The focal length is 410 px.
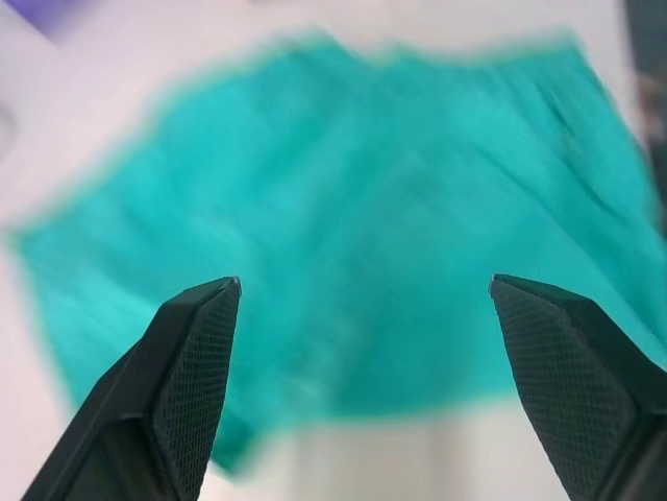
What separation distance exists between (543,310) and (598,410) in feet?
0.07

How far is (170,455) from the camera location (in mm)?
62

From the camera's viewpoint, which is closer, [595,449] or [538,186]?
[595,449]

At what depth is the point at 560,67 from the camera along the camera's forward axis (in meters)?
0.24

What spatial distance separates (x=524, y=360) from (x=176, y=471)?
7.0cm

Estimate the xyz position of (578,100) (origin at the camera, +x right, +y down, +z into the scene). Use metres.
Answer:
(0.143, -0.088, 0.236)

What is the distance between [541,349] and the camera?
79 mm

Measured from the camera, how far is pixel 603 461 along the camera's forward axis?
0.06 meters

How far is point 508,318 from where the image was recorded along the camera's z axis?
0.10 meters

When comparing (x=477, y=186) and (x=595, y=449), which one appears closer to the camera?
(x=595, y=449)

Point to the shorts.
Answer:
(345, 208)

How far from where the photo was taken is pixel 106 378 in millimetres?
63

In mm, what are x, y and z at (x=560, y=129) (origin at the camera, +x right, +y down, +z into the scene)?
(133, -72, 239)

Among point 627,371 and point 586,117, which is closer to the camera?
point 627,371

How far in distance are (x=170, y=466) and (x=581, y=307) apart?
74mm

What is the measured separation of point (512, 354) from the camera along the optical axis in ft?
0.31

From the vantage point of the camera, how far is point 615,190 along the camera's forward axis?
0.734 feet

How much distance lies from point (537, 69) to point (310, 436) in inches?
10.07
